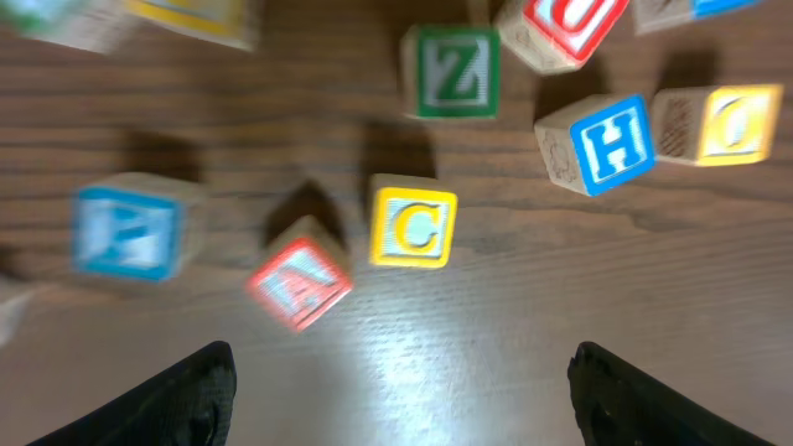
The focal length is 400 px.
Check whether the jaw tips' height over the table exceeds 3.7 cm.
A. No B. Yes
B
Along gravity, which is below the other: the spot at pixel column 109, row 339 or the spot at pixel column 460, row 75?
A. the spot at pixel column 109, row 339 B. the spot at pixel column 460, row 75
A
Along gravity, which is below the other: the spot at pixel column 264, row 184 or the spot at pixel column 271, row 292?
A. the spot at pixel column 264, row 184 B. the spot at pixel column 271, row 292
A
